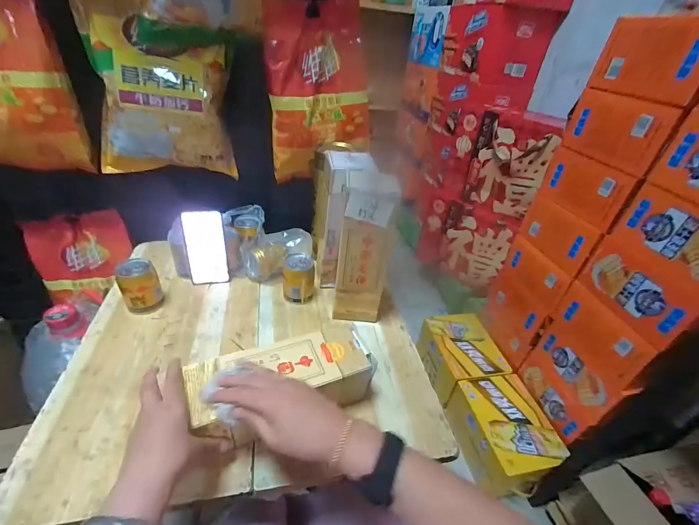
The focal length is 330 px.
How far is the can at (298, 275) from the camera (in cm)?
68.8
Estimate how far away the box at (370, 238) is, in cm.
62.0
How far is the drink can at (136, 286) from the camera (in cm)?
61.9
